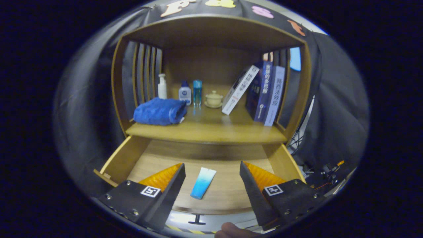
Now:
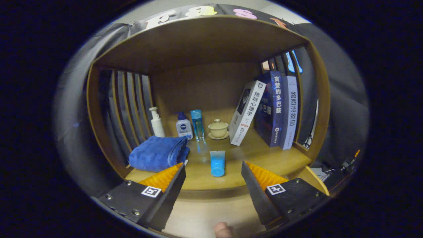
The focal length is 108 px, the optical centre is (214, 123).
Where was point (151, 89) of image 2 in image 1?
[162, 59]
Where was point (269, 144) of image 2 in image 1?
[253, 118]
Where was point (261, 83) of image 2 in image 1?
[255, 68]
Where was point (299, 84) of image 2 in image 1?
[286, 74]
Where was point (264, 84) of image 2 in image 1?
[258, 69]
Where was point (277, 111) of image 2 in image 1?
[264, 91]
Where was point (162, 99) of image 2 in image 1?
[169, 69]
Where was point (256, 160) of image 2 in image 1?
[240, 127]
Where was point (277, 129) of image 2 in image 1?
[261, 106]
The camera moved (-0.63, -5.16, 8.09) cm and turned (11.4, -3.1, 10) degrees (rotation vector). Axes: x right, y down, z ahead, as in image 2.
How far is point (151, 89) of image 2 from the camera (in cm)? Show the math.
Match in image 1: (162, 59)
Lens distortion: too large to triangulate
Depth ≈ 41.9 cm
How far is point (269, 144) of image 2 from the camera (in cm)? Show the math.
Match in image 1: (253, 118)
Lens distortion: too large to triangulate
Depth ≈ 31.8 cm
